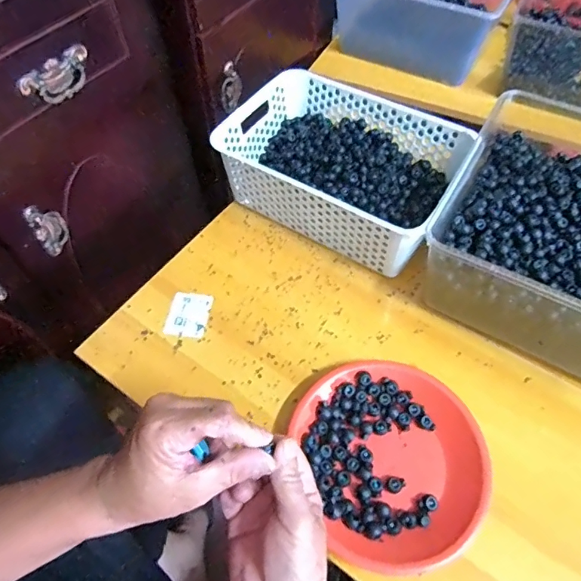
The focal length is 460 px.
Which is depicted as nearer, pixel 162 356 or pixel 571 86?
pixel 162 356

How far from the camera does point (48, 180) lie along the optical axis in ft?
1.94

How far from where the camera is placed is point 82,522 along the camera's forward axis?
0.33 meters

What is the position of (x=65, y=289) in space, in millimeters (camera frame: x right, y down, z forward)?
(-340, -2, 689)

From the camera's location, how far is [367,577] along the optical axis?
16.60 inches

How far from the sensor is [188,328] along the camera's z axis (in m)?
0.57

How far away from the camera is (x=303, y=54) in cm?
86.0

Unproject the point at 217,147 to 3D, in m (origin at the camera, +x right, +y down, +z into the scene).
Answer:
(-0.096, -0.187, 0.592)

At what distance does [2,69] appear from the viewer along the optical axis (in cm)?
46.2

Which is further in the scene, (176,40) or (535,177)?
(176,40)

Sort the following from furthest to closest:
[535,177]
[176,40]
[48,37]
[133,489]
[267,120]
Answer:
[267,120] > [176,40] > [535,177] > [48,37] > [133,489]

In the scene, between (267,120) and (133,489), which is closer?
(133,489)

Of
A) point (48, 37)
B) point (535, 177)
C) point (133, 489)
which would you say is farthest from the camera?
point (535, 177)

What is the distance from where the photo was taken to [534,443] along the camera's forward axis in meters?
0.50

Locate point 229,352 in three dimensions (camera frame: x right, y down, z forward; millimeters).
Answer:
(-73, 73, 550)

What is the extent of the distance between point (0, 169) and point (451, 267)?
1.751 feet

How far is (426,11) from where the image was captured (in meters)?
0.74

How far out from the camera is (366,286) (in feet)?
1.97

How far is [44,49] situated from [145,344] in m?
0.35

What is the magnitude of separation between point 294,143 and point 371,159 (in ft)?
0.42

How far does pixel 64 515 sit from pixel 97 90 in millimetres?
480

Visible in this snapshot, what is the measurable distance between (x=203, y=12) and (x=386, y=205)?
14.24 inches

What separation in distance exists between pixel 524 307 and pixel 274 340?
0.28m
